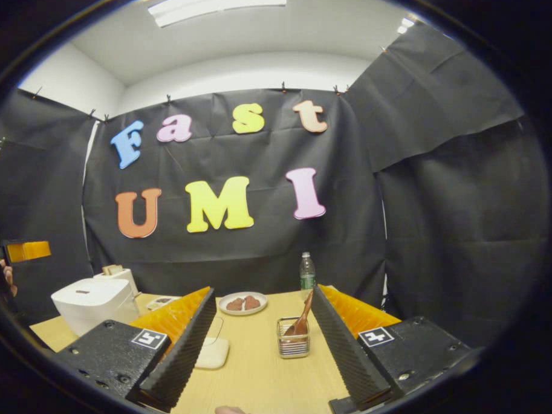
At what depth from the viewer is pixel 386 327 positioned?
6.7 centimetres

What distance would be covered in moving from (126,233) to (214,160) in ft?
2.35

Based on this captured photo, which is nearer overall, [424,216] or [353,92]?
[424,216]

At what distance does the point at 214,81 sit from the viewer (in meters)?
1.17

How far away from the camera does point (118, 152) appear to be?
0.90 metres

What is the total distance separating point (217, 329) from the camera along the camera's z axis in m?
0.50

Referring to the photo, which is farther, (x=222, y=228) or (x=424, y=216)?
(x=222, y=228)

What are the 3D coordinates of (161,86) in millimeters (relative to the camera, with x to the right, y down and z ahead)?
(-948, -1210, 1140)

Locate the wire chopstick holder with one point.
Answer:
[294,346]

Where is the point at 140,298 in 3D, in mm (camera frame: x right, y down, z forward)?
(-667, 520, 689)

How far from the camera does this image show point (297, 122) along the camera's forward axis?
45.32 inches

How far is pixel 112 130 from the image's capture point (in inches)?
35.22

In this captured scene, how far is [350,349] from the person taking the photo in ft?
0.20

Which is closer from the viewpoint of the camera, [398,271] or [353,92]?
[398,271]

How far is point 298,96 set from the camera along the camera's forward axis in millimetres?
1215

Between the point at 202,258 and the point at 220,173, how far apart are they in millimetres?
542

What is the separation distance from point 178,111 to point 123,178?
0.62 metres

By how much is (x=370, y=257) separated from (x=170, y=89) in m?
1.99
